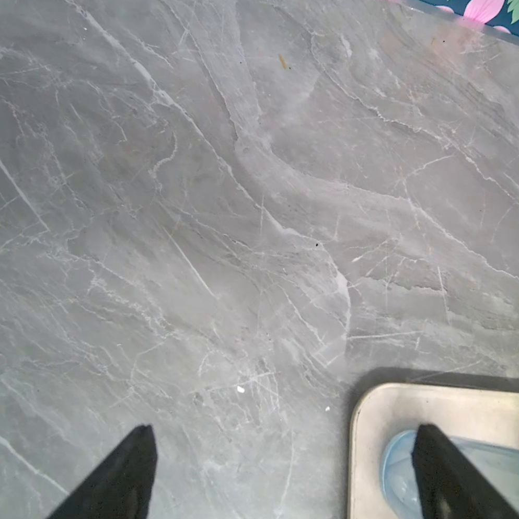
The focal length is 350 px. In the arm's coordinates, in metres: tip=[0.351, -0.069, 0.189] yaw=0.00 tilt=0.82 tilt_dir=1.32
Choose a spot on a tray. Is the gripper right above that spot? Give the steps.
Tray: pixel (481, 415)
Where the gripper would land: (224, 399)
Gap right in the picture ≈ 0.220 m
Gap up in the picture ≈ -0.019 m
Picture right, in the arm's axes = (cos(yaw), sin(yaw)) = (cos(0.00), sin(0.00)) = (1.000, 0.000)
Picture up, in the arm's axes = (-sin(yaw), cos(yaw)) = (0.000, 1.000)
Move = gap right × picture right + gap up × picture up = 0.220 × (1.000, 0.000) + (-0.019) × (0.000, 1.000) = (0.220, -0.019) m
Target = tip + move = (0.351, -0.069) + (0.220, -0.019) = (0.571, -0.088) m
Distance to move = √(0.220² + (-0.019)²) = 0.221 m
Lined up (within 0.02 m)? 0.221 ≥ 0.02, so no
